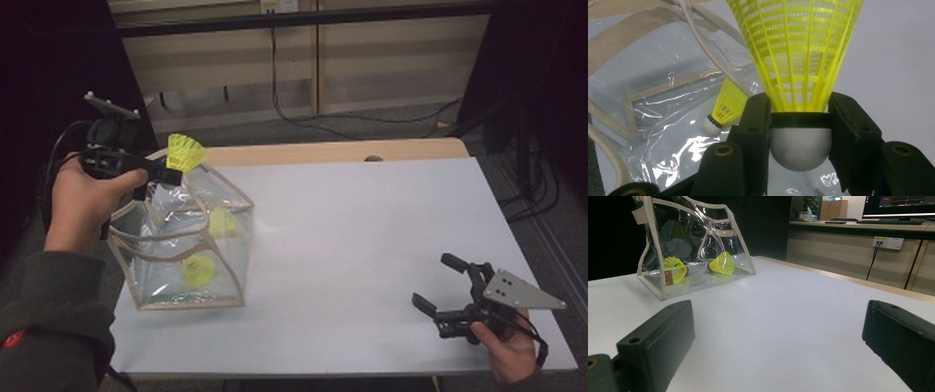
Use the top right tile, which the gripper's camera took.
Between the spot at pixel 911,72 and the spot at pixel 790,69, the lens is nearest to the spot at pixel 790,69.
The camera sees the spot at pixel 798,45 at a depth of 9.3 cm.
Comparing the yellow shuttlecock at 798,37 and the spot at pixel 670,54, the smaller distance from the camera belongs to the yellow shuttlecock at 798,37.
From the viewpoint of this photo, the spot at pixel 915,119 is 40.7 cm away.
